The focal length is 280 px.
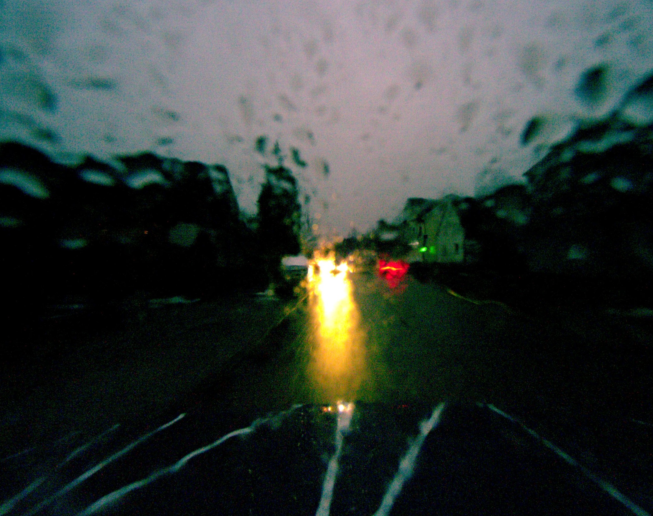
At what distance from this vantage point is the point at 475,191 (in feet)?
57.8

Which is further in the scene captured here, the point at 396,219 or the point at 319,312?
the point at 396,219

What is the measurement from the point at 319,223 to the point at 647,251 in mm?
20578

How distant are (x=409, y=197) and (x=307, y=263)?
4003 centimetres

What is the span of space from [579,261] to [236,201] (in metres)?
24.6

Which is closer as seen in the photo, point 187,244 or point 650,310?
point 650,310

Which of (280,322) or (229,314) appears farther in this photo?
(229,314)

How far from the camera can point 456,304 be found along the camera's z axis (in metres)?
9.92

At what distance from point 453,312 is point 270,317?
220 inches

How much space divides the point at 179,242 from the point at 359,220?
2084 cm

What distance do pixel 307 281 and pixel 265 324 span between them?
8.96 metres

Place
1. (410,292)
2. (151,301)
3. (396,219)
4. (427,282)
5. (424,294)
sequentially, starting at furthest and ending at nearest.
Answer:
1. (396,219)
2. (427,282)
3. (410,292)
4. (424,294)
5. (151,301)

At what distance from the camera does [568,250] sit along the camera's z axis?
18.0 m

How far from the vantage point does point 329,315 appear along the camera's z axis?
28.8 ft

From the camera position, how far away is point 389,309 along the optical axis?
9.00 metres

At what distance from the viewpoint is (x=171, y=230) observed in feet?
47.5

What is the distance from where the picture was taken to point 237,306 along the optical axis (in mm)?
10101

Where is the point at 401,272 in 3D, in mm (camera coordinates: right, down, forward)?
(7108, 1386, 25465)

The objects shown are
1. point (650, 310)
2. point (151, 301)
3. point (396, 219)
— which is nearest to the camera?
point (650, 310)

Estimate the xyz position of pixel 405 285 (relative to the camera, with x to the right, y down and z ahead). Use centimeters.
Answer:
(520, 178, 1781)

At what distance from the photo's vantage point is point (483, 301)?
10.0 m

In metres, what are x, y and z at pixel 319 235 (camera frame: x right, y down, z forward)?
(-0.51, -1.84, 23.03)

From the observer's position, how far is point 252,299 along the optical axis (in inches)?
440
